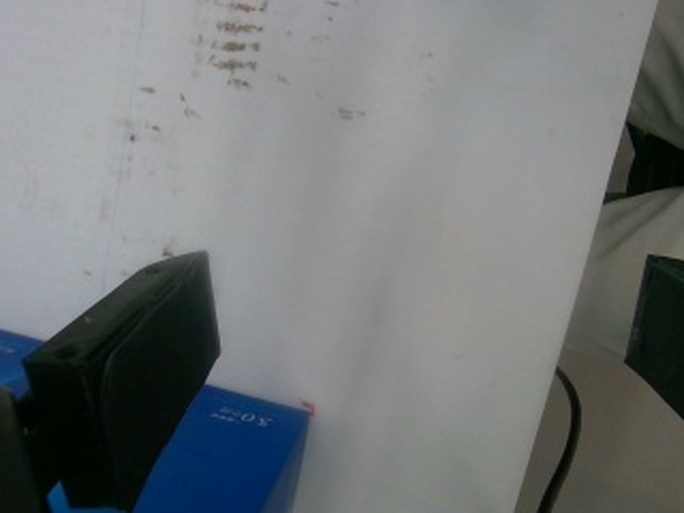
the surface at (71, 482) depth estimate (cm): 7
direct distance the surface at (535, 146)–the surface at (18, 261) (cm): 34
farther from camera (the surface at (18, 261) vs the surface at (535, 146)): surface at (18, 261)
